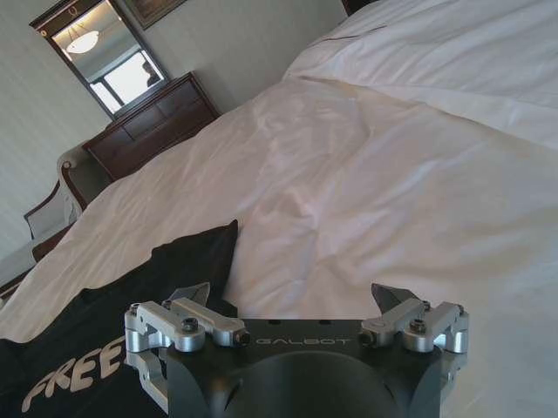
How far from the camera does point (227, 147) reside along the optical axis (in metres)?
1.01

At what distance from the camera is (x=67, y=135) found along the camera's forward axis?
132.89 inches

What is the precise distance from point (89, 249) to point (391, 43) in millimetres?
883

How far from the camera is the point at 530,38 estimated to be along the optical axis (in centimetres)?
34.1

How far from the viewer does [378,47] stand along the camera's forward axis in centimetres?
69.0

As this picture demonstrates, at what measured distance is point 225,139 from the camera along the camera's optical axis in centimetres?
110.6

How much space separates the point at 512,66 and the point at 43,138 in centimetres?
398.3

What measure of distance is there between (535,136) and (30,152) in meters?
4.12

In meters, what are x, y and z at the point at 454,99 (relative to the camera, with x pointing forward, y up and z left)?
(0.417, 0.139, -0.221)

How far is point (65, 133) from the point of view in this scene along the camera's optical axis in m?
3.37

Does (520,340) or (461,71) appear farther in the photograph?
(461,71)

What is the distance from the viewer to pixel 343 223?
0.40 m

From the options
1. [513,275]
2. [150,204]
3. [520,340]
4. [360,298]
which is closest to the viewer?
[520,340]

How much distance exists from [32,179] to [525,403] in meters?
4.25

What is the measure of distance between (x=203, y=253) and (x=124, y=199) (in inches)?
33.39

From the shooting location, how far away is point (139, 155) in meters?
3.11

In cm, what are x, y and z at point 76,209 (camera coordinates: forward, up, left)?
(298.2, 2.2, 175.0)

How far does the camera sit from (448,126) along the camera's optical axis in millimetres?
441

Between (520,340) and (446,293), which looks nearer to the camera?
(520,340)

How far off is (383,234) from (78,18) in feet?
11.95

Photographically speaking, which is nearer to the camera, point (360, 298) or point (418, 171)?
point (360, 298)

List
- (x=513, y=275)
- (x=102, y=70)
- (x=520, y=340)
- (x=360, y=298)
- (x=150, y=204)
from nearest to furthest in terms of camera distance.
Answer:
(x=520, y=340) < (x=513, y=275) < (x=360, y=298) < (x=150, y=204) < (x=102, y=70)

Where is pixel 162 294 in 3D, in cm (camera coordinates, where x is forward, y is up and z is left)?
(49.9, -12.2, 16.5)
